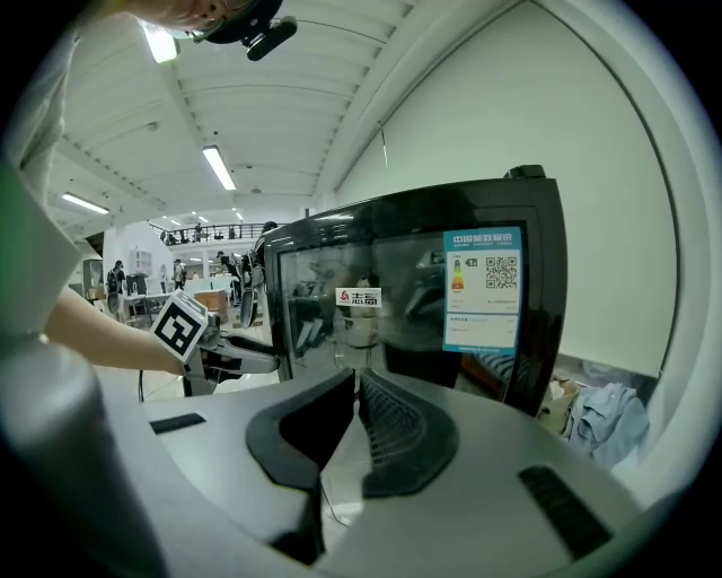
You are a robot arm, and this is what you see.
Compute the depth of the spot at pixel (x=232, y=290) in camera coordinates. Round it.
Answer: That's 354 centimeters.
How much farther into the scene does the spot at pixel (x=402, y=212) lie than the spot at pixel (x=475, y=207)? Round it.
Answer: Around 3 centimeters deeper.
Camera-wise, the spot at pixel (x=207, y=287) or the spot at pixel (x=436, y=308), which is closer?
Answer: The closer one is the spot at pixel (x=436, y=308).
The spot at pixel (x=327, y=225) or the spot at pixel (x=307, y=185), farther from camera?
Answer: Looks like the spot at pixel (x=307, y=185).
